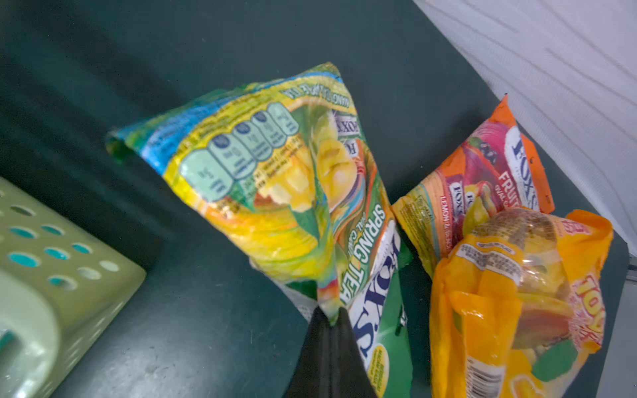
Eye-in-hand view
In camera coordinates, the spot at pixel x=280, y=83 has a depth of 9.7 cm.
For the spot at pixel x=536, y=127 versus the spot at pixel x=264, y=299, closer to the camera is the spot at pixel x=264, y=299.
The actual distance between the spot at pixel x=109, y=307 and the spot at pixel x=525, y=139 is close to 34.3 cm.
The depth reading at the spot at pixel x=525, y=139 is 22.2 cm.
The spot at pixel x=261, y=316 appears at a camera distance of 16.4 cm.
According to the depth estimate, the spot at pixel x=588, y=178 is 27.4 cm from the camera.
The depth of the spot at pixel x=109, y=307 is 11.2 cm.
